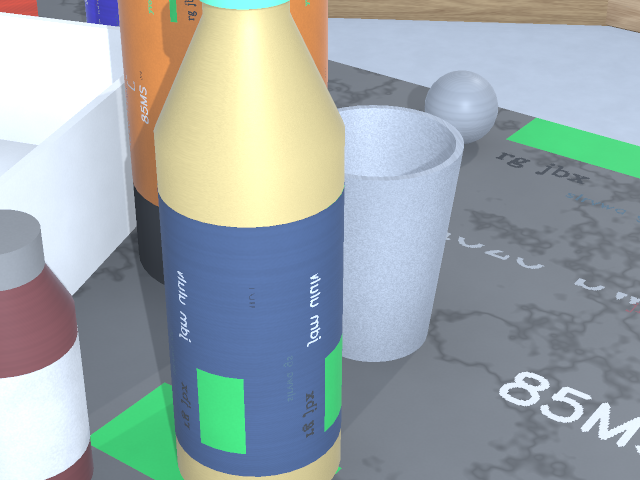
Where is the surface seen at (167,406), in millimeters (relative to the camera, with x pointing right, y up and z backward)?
(-59, -64, -474)

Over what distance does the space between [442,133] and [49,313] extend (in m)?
0.178

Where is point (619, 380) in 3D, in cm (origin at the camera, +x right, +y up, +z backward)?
(11.9, -5.6, -48.9)

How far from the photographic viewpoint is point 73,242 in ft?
1.754

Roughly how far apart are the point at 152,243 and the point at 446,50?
2395 millimetres

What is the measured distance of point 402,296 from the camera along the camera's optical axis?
0.481m

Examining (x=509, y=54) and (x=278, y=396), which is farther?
(x=509, y=54)

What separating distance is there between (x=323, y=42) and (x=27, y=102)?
0.212m

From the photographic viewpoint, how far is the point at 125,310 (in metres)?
0.531

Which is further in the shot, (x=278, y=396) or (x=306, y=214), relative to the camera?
(x=278, y=396)

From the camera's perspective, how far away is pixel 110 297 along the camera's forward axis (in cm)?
54.0

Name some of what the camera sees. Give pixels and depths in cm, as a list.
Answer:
- ball [464, 103]: 64.9 cm

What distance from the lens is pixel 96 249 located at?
0.557 m

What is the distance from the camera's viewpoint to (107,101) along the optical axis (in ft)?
1.786

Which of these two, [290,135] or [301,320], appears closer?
[290,135]

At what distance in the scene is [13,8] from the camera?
76.8 centimetres

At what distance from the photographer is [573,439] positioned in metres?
0.457

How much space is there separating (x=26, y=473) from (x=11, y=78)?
11.69 inches
